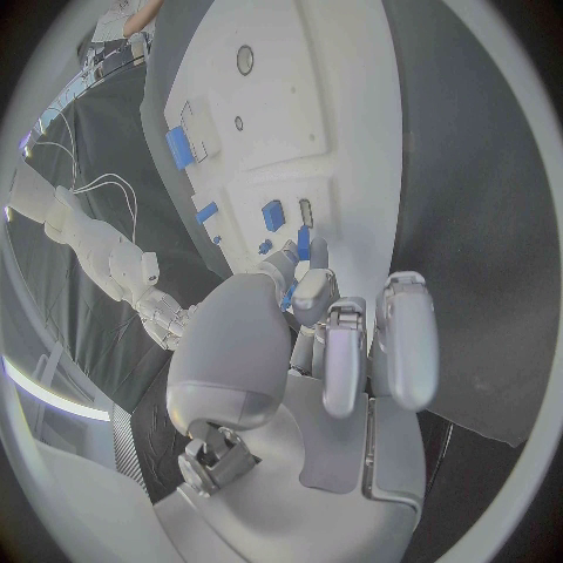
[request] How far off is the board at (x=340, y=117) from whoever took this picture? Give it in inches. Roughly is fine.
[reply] 3 in
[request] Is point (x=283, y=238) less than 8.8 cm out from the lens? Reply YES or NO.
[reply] NO
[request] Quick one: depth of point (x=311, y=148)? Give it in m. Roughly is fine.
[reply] 0.10 m
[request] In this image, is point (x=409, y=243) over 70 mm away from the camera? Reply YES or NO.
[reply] YES
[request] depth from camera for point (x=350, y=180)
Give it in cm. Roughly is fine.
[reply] 10 cm
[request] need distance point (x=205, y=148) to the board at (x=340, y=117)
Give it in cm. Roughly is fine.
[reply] 17 cm
